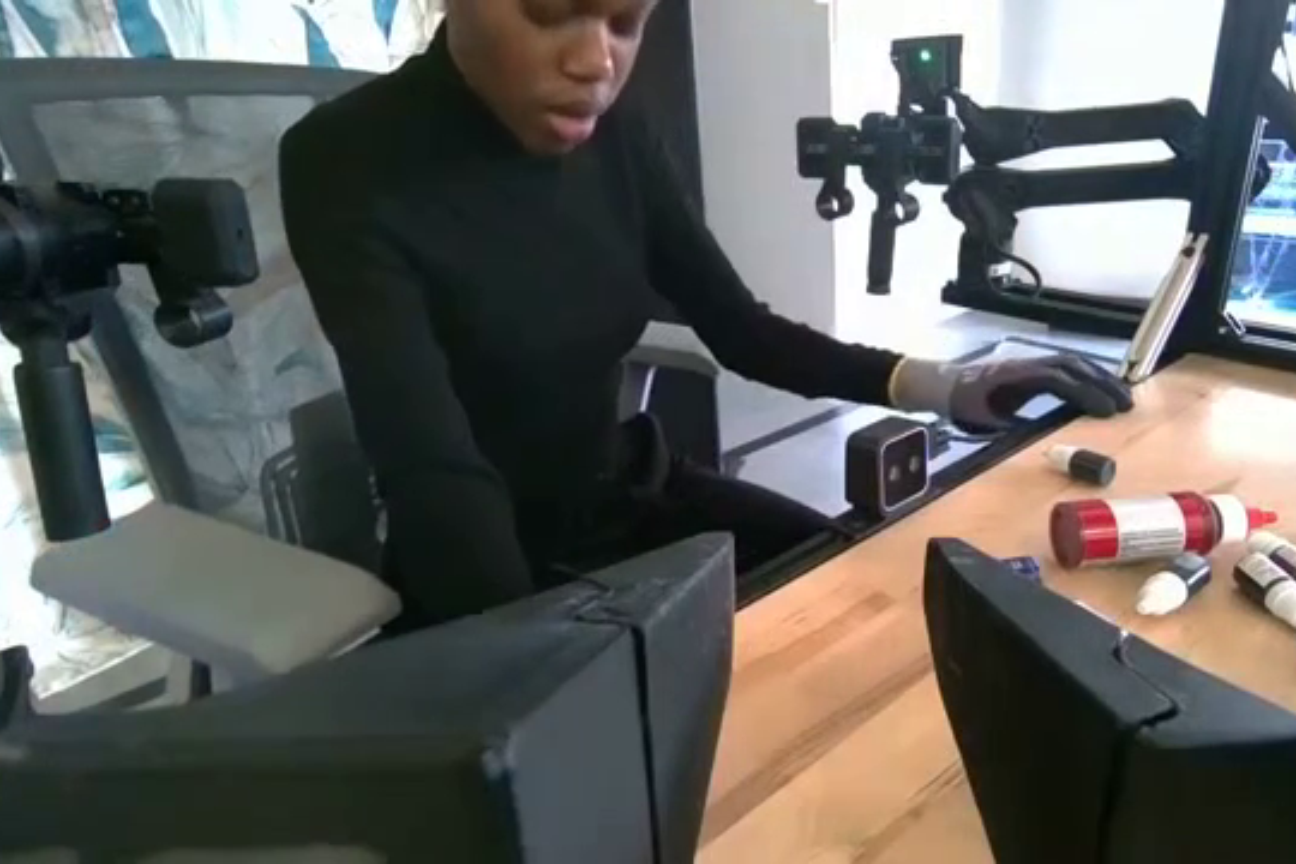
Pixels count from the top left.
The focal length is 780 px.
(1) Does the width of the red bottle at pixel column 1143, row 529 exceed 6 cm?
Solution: Nope.
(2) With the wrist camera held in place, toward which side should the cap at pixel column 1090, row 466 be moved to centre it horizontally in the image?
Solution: Left.
